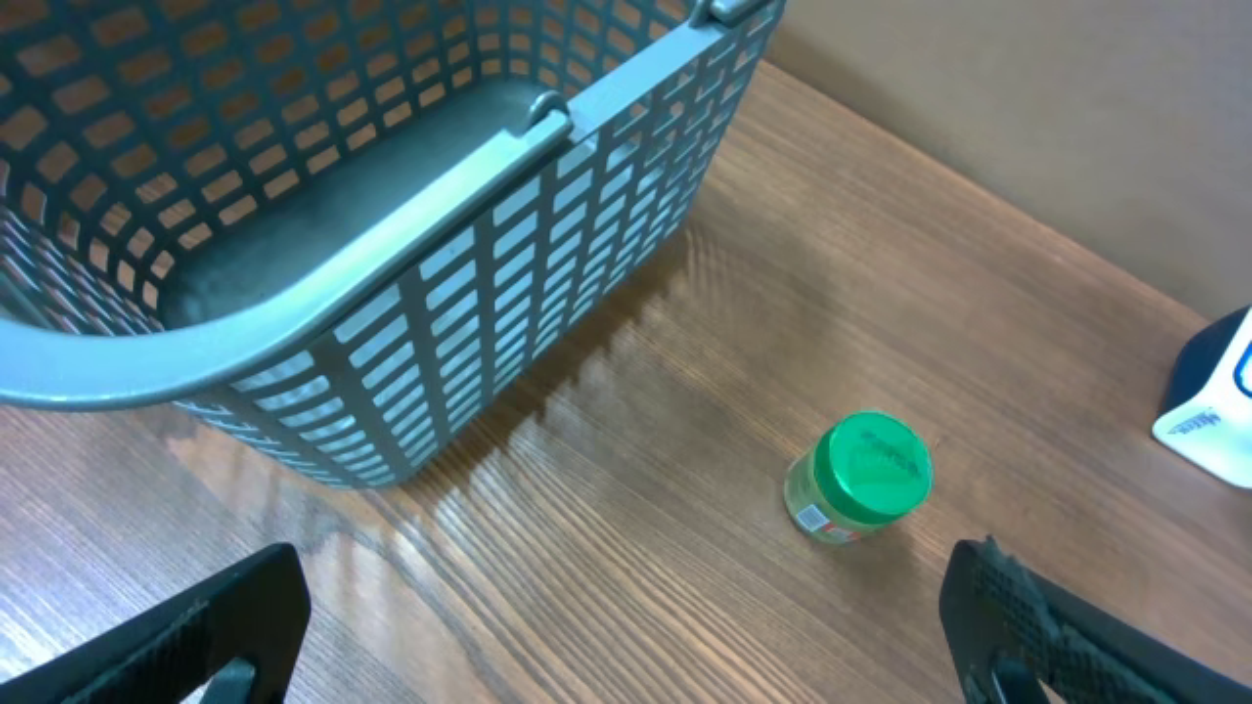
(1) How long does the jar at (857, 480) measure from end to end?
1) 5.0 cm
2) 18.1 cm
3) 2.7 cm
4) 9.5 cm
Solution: 4)
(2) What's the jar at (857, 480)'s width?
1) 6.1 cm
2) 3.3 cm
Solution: 1)
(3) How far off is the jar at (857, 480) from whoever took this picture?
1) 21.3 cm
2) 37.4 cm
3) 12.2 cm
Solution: 2)
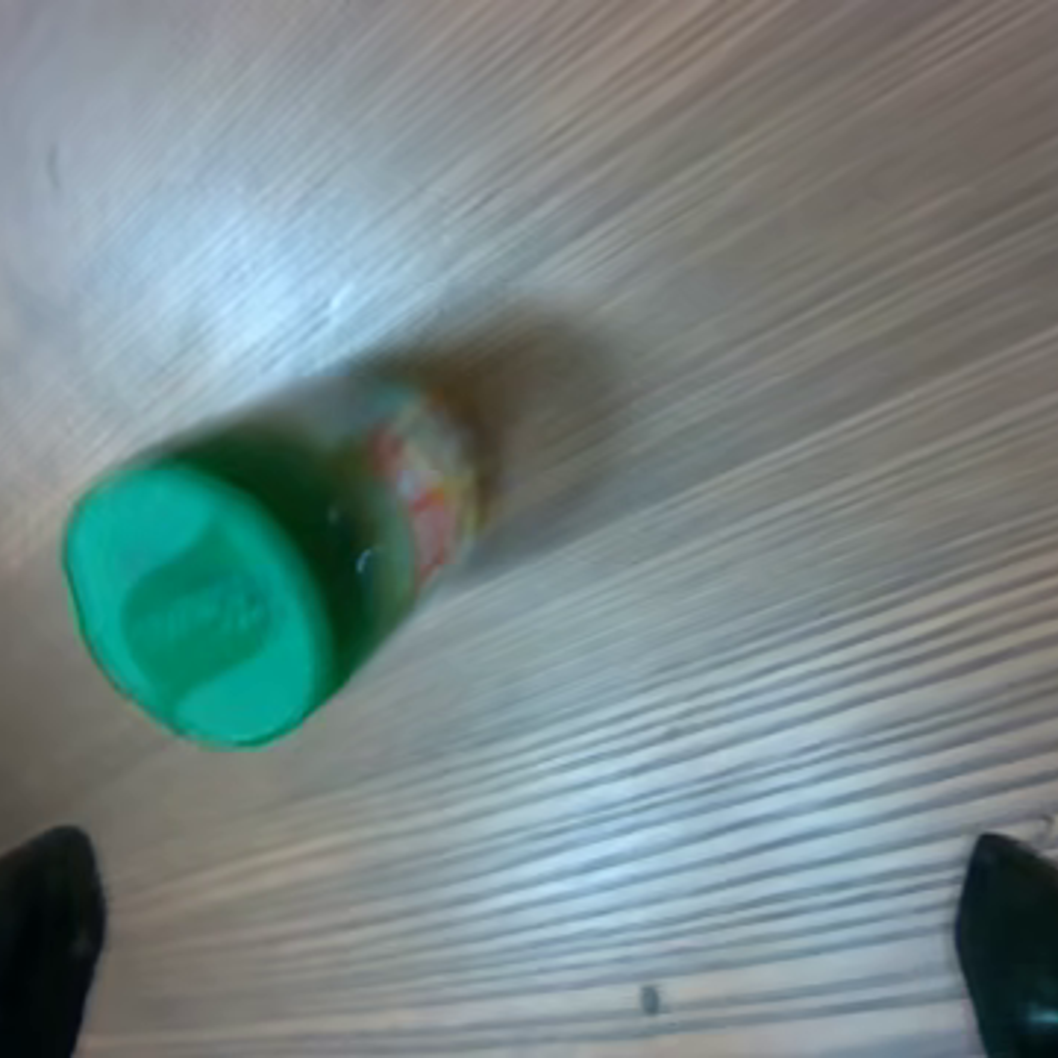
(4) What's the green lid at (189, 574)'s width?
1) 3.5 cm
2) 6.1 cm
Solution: 2)
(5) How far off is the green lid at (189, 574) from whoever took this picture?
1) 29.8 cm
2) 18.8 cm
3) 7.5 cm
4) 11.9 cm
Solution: 2)
